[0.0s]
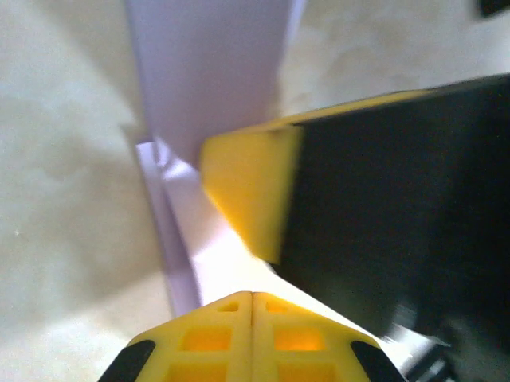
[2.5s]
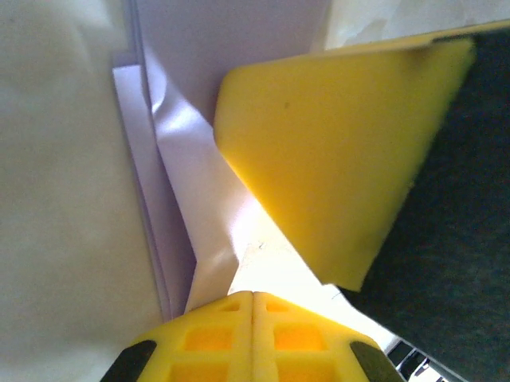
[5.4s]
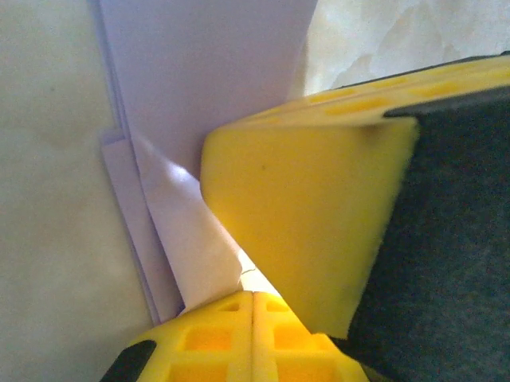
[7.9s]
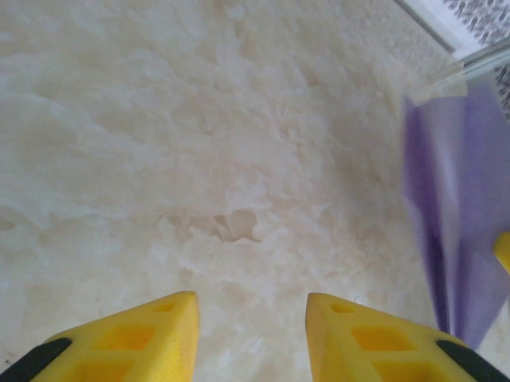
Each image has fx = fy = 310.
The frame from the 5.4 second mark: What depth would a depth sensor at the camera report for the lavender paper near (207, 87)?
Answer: around 6 cm
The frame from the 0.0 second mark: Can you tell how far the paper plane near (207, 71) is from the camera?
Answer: around 9 cm
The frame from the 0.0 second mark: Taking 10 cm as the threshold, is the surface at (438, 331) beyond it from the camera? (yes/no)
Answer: no
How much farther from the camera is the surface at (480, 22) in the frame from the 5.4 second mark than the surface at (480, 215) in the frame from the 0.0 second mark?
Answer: 7 cm
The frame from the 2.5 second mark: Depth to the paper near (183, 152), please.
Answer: around 6 cm
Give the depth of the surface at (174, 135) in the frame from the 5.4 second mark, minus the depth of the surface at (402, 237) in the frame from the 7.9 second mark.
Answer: -33 cm
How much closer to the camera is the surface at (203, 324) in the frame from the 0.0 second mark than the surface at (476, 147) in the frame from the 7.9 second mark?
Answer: 14 cm
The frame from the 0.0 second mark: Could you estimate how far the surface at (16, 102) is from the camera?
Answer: around 7 cm
